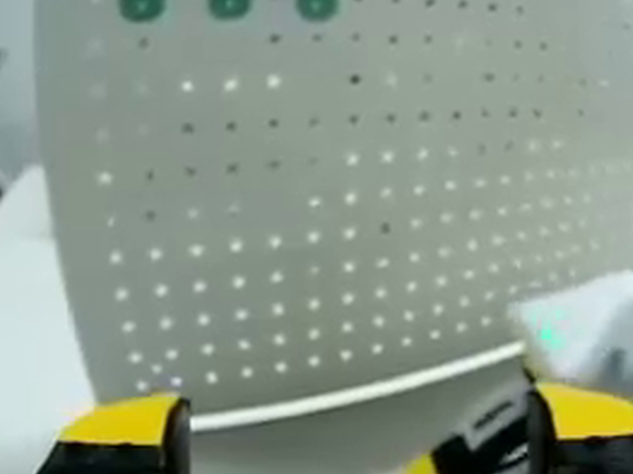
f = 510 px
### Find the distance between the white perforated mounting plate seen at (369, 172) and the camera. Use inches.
13.2

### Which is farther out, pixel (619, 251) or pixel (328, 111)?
pixel (619, 251)

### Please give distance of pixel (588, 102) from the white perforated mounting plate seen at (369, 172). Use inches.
8.2

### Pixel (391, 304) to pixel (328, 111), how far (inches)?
6.2

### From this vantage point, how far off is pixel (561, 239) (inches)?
16.6

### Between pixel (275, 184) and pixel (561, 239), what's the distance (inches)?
10.6

